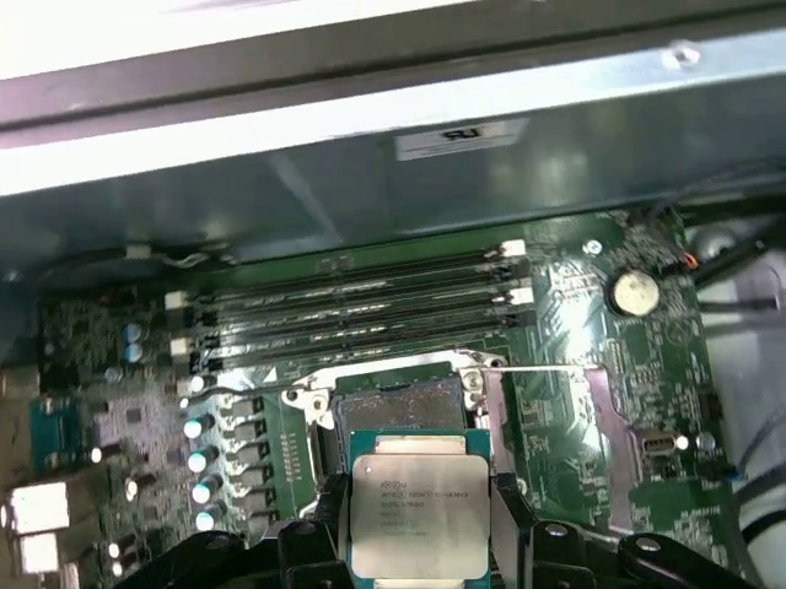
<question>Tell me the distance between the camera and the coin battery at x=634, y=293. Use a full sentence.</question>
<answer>The estimated depth of the coin battery at x=634, y=293 from the camera is 21.6 centimeters.</answer>
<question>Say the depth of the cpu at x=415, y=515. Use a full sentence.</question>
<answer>The cpu at x=415, y=515 lies at roughly 15.0 centimeters from the camera.</answer>
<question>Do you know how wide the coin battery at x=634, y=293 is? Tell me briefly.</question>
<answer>Edge to edge, the coin battery at x=634, y=293 spans 2.3 centimeters.</answer>
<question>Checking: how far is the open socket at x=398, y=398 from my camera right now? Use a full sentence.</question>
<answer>In camera coordinates, the open socket at x=398, y=398 has a depth of 21.9 centimeters.</answer>
